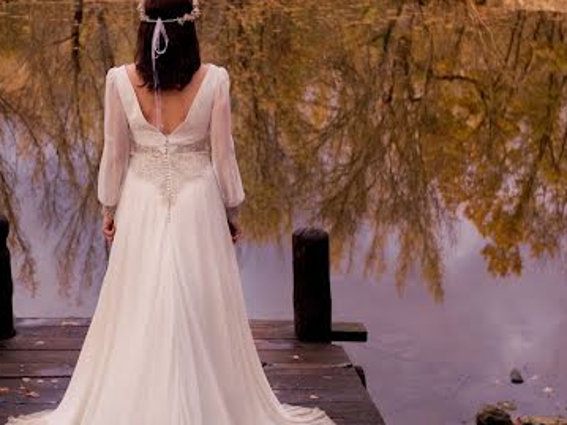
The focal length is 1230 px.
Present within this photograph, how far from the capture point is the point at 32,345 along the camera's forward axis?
8.17m

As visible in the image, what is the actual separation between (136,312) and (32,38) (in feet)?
74.3

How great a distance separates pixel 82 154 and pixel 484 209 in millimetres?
6173

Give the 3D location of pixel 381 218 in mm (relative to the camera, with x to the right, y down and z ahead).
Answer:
(1231, 77, 15821)

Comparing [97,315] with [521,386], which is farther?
[521,386]

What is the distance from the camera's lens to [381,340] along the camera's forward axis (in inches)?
465

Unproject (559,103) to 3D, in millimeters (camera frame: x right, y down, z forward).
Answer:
(4977, -1981, 22804)

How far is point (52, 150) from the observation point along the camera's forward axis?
18.8 meters

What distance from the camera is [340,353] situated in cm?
822

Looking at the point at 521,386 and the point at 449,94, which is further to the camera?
the point at 449,94

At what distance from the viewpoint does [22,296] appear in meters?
12.9

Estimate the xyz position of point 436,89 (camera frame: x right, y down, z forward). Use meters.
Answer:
(2.90, -2.35, 23.80)

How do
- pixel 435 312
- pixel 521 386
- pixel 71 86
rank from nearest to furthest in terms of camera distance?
1. pixel 521 386
2. pixel 435 312
3. pixel 71 86

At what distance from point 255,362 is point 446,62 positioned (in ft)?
67.8

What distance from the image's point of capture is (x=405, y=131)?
20.6m

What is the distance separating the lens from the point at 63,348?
8.08m

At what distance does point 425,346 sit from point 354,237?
140 inches

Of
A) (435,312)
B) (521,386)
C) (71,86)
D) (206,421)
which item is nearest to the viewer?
(206,421)

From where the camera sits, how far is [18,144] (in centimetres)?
1910

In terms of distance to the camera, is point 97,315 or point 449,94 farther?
point 449,94

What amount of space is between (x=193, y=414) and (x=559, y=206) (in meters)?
12.0

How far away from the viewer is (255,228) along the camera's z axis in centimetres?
1575

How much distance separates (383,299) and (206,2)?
23.6 m
